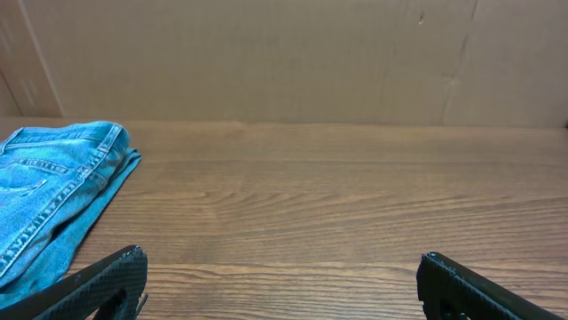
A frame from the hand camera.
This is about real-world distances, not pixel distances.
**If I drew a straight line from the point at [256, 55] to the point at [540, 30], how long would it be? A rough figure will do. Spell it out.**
fifty-five centimetres

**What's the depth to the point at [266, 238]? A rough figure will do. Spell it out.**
thirty-three centimetres

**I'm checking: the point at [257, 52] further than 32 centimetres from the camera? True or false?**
true

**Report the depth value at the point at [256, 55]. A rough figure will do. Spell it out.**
fifty-six centimetres

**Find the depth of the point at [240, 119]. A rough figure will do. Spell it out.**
sixty-two centimetres

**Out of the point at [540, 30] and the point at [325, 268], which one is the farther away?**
the point at [540, 30]

